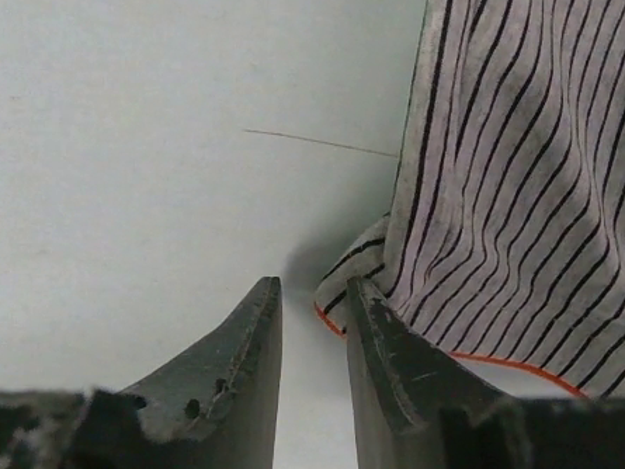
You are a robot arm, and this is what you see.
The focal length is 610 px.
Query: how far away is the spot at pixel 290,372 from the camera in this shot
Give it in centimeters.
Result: 16.7 cm.
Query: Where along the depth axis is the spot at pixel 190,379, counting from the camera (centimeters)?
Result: 8.4 cm.
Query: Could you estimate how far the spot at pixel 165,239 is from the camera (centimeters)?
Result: 14.3 cm.
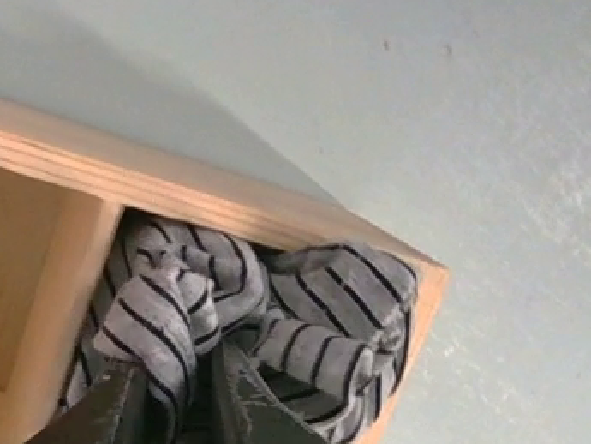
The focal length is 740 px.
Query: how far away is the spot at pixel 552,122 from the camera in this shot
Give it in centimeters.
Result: 23.9 cm.
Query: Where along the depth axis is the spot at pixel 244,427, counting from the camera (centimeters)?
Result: 9.5 cm.
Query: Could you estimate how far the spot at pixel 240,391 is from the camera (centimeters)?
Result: 11.1 cm.
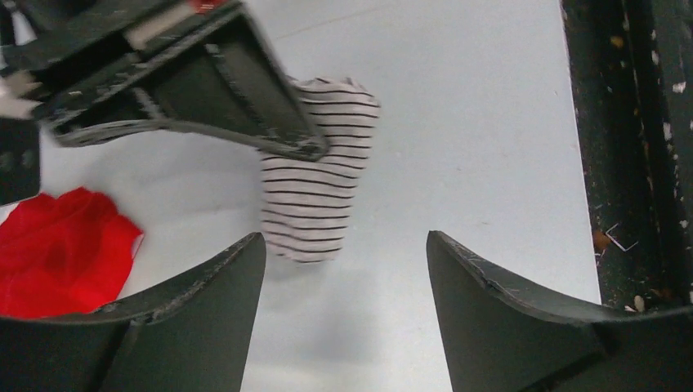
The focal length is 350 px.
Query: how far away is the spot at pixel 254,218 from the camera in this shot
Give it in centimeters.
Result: 25.9 cm.
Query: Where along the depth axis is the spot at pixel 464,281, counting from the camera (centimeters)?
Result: 10.1 cm.
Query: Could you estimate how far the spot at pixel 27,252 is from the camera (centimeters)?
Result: 32.0 cm.
